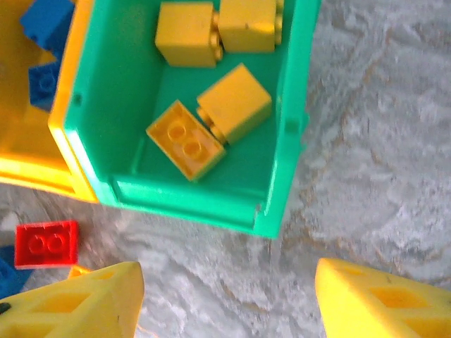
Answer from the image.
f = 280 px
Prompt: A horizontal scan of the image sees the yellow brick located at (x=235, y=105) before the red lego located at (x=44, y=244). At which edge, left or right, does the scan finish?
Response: Left.

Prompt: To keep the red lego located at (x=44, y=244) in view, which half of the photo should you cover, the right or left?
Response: Right.

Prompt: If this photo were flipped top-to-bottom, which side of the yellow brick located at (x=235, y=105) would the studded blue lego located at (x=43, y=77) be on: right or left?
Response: Left.

